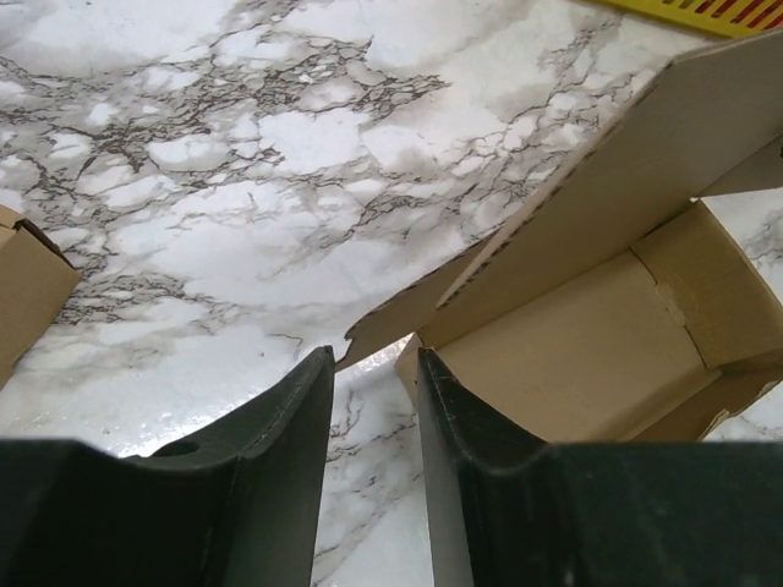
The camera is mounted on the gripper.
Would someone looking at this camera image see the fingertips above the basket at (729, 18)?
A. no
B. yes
A

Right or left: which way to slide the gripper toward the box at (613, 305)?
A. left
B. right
B

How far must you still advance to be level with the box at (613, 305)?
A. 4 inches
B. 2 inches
A

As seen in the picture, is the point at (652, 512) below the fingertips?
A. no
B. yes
B

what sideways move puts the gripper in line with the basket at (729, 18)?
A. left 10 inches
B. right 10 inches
B

